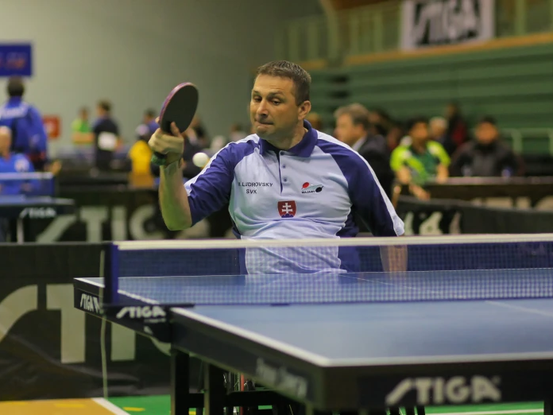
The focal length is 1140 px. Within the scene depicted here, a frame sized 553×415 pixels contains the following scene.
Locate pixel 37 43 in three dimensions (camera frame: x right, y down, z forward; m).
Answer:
(-5.73, -3.94, 27.23)

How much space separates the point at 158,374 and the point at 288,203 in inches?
102

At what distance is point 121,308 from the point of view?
3.00m

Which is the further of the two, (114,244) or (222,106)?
(222,106)

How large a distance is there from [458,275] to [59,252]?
2.79m

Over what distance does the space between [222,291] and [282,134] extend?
79cm

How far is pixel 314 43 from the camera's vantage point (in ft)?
83.9

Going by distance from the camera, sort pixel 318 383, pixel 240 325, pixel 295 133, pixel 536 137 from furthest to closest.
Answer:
pixel 536 137, pixel 295 133, pixel 240 325, pixel 318 383

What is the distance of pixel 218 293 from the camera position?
345 cm

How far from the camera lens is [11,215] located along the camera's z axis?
931 cm

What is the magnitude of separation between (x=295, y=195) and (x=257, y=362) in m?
1.62

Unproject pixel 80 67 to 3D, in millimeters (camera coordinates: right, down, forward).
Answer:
(-4761, -3409, 27597)

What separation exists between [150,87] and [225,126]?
87.6 inches

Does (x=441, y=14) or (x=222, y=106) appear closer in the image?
(x=441, y=14)

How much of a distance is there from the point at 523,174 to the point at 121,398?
9.10m

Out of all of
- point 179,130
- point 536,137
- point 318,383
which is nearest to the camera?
point 318,383

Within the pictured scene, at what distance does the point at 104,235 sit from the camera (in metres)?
12.5

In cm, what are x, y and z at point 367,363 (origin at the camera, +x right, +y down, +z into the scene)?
(18, 31, 224)

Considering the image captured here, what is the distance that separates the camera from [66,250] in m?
6.23

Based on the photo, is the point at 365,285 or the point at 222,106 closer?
the point at 365,285

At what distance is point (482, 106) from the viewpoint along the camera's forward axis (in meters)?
20.0

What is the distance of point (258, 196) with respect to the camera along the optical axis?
4.03 meters

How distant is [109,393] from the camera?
247 inches
